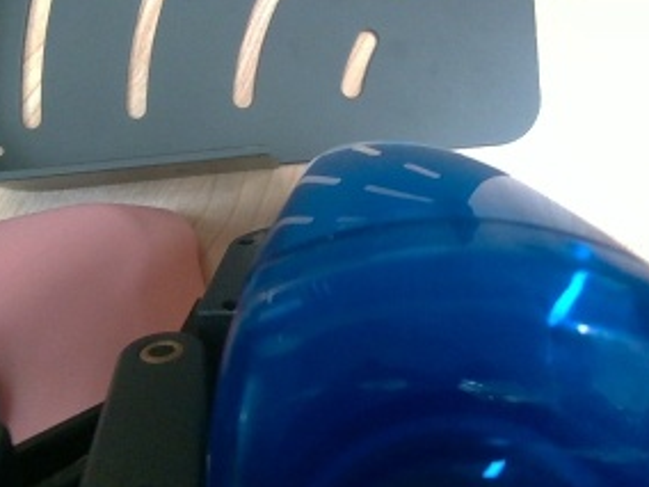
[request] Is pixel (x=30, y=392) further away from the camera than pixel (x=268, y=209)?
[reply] No
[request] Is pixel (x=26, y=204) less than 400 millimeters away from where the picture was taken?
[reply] Yes
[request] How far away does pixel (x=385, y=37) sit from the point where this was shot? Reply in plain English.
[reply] I'd say 188 millimeters.
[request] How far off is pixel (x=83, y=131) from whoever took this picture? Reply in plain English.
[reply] Estimated at 190 millimeters.
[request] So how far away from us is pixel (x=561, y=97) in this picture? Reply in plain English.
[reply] 189 millimeters from the camera.
